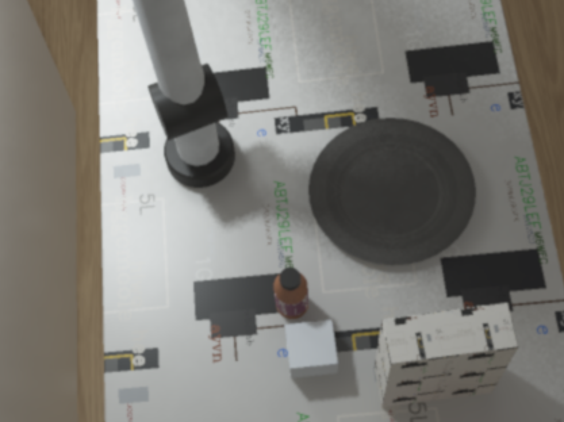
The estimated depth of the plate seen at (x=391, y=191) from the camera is 1.54 m.
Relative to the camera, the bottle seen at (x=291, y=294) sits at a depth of 1.39 m.
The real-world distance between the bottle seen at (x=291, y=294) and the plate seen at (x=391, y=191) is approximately 0.26 m.
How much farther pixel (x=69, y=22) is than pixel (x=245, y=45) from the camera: 1.11 m.
